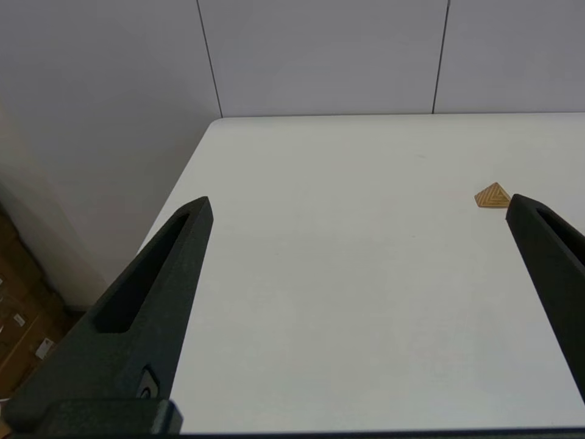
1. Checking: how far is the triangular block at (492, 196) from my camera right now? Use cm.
about 48.7 cm
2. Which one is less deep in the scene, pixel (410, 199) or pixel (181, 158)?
pixel (410, 199)
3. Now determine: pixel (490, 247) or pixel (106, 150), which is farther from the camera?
pixel (106, 150)
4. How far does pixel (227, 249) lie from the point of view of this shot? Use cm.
about 47.6 cm
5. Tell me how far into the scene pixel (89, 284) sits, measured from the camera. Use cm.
about 128.0 cm
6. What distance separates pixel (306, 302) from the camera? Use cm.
about 40.3 cm
